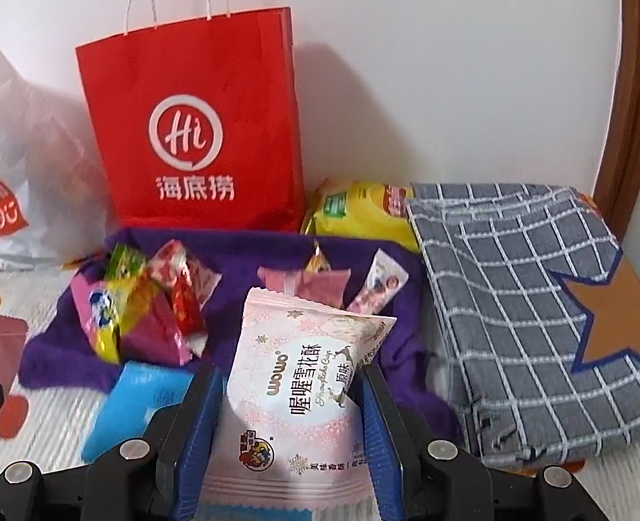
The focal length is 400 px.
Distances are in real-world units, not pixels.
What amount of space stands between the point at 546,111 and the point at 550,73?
0.182 feet

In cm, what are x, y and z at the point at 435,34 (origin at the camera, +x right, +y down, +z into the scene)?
(14.7, -27.8, 41.8)

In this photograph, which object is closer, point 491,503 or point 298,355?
point 491,503

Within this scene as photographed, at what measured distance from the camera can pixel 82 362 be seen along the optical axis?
0.936ft

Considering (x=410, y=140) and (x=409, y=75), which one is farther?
(x=410, y=140)

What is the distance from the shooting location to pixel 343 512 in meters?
0.23

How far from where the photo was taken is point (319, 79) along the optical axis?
1.510 feet

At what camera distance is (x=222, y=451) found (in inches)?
3.81

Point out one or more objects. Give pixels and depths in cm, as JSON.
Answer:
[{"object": "purple towel", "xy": [242, 254], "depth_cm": 44.4}, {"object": "checked cloth", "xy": [538, 299], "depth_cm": 36.0}, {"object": "red paper bag", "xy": [194, 125], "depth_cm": 37.5}, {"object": "pale pink snowflake-print packet", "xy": [303, 402], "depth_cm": 10.0}]

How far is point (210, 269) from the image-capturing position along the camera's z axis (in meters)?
0.44

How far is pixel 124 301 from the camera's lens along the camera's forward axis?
0.30 metres

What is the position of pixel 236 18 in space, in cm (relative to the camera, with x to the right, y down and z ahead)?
(-7.1, -21.8, 30.4)

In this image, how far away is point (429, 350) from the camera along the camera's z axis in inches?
13.84

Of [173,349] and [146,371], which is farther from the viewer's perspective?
[173,349]

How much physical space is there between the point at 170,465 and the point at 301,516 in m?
0.16

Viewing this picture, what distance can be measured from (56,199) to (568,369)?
0.57 metres

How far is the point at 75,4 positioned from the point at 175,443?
57.8 centimetres

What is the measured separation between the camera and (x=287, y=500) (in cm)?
9.2
